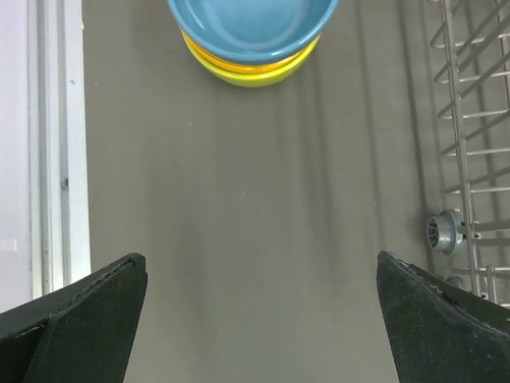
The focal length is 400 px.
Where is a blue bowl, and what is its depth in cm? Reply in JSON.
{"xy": [249, 14], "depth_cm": 29.2}
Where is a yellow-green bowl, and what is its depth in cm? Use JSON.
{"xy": [252, 80], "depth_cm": 30.0}
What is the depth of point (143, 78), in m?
0.363
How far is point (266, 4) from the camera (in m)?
0.291
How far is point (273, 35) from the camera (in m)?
0.287
